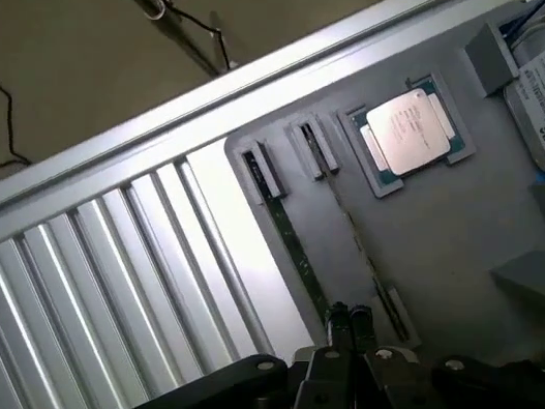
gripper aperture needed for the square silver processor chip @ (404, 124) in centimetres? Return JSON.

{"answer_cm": 4.3}

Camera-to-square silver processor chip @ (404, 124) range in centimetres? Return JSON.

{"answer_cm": 23.5}

